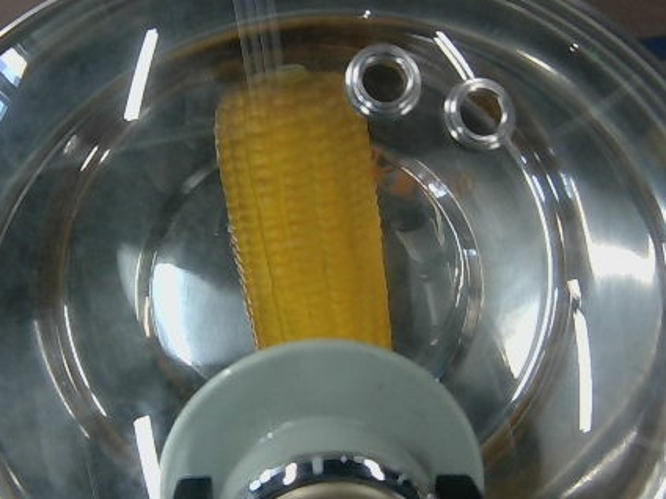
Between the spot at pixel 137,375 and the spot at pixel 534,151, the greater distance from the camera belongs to the spot at pixel 137,375.
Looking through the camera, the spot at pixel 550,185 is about 251 mm away.
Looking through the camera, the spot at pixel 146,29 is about 186 mm away.
